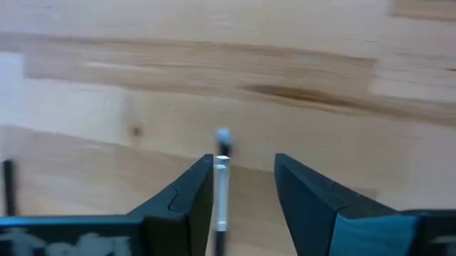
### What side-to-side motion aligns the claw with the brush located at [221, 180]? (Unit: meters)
left by 0.013 m

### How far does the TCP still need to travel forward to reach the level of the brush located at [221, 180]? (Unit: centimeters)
1.3 cm

